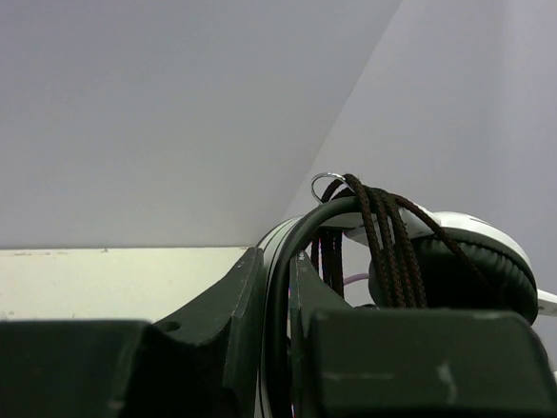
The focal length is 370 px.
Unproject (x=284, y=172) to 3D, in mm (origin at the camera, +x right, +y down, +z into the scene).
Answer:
(16, -98, 1016)

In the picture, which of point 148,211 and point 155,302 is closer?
point 155,302

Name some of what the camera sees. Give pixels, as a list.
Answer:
- thin black headband (308, 216)

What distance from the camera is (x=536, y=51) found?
2.204ft

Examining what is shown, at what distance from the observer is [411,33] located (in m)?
0.854

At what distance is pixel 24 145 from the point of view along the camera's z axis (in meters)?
0.628

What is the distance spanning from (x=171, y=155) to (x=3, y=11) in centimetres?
35.0

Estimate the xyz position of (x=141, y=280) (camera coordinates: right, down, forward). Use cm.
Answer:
(-29.5, 15.4, 80.7)

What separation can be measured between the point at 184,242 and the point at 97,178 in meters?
0.298

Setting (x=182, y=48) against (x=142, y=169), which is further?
(x=142, y=169)

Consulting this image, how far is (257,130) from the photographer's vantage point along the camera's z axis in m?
0.879

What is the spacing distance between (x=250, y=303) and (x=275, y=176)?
91.5cm

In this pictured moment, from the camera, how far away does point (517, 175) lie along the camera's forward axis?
0.692 meters

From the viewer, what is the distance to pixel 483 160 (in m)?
0.734

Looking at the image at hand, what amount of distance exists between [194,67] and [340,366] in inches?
29.23

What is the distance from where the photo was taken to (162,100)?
70.9 cm

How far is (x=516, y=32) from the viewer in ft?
2.283
